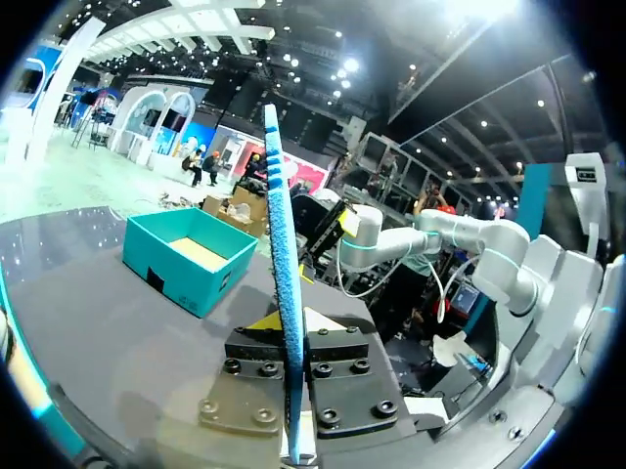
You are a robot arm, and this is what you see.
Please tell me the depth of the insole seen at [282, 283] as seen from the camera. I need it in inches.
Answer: 2.9 inches
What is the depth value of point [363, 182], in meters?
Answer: 2.650 meters
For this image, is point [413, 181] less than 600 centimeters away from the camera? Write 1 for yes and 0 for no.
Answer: 1
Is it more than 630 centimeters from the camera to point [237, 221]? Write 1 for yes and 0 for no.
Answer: 0
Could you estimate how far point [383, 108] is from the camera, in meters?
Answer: 4.932 meters
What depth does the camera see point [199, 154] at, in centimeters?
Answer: 501.7 centimeters
